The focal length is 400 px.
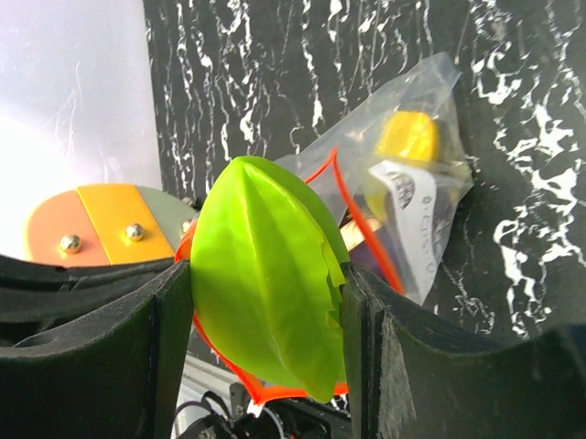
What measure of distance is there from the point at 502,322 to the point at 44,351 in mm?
340

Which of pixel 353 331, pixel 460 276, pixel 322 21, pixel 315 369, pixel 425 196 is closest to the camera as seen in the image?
pixel 353 331

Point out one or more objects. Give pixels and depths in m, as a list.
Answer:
- lime-green toy food [267,274]: 0.126 m

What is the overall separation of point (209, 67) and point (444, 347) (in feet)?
1.93

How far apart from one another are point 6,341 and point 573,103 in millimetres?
365

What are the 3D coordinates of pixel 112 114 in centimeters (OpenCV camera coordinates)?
(-31.7, -18.4, 69.2)

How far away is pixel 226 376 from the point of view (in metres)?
0.63

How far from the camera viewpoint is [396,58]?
36.8cm

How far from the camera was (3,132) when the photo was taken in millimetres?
585

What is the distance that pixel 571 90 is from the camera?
0.907ft

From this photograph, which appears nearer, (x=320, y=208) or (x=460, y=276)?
(x=320, y=208)

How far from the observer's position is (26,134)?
0.60 meters

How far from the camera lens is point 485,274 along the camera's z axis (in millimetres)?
329

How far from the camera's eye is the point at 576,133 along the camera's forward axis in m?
0.28

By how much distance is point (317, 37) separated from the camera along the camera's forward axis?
433 mm

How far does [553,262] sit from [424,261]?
13.2cm

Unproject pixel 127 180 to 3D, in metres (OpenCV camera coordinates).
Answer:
(-0.298, -0.070, 0.713)

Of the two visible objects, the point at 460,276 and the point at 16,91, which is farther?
the point at 16,91
